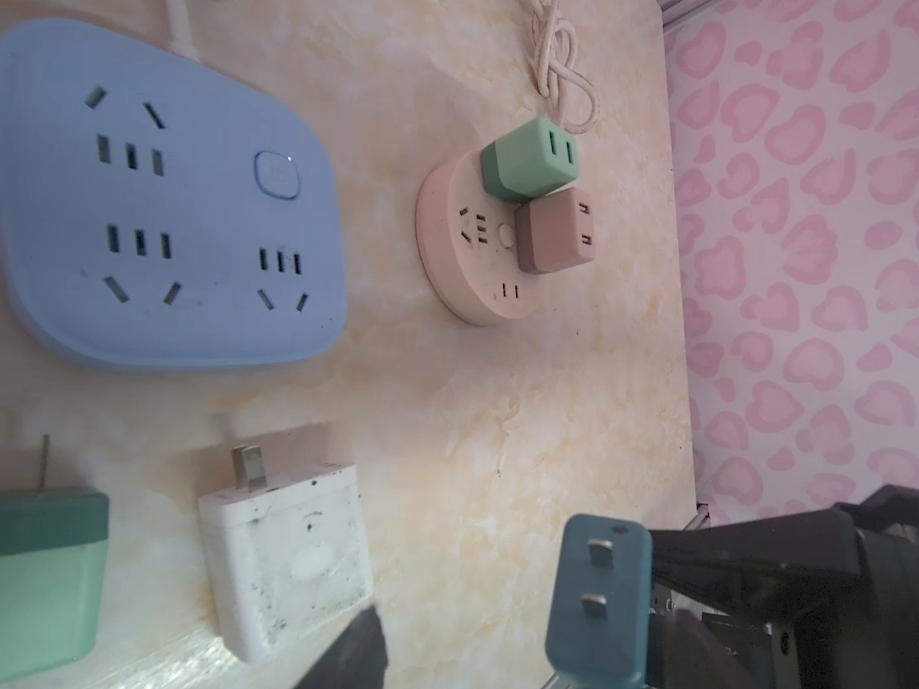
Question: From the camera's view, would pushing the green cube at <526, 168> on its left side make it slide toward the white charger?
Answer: no

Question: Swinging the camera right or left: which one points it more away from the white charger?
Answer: right

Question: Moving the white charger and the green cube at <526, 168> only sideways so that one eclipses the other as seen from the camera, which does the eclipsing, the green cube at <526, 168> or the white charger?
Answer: the white charger

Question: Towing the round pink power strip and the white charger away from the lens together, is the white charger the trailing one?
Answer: yes

